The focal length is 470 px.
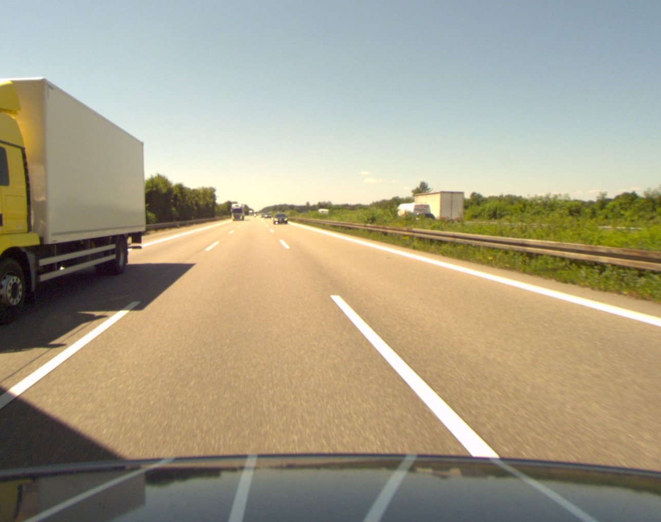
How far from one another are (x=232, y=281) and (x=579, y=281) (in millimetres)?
7137

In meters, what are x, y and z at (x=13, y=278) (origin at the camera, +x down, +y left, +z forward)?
(0.28, 4.80, 6.41)

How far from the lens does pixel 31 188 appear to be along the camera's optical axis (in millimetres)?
7305

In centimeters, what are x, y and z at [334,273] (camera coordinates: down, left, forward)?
(31, 5, 1238)

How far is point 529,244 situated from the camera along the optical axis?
12.0 m

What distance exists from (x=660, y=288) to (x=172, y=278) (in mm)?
9842

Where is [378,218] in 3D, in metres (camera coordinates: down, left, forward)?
(-2.55, -2.44, 28.05)

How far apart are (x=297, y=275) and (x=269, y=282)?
137cm

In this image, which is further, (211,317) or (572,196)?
(572,196)

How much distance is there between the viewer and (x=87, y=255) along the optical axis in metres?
9.48

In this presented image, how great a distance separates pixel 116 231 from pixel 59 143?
3824 mm

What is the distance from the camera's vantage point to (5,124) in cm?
707

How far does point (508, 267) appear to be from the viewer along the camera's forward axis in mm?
12397

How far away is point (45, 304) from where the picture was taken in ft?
27.6

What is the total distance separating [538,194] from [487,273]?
55.6 m

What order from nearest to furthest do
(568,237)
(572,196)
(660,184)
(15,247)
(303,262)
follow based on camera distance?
(15,247)
(568,237)
(303,262)
(660,184)
(572,196)

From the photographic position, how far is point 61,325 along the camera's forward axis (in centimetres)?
679

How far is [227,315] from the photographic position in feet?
24.7

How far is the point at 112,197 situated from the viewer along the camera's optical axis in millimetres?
10938

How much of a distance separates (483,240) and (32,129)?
11675 mm

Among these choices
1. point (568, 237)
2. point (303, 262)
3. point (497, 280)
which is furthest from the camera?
point (303, 262)

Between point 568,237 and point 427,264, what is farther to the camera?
point 427,264

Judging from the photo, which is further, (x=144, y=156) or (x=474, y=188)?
(x=474, y=188)
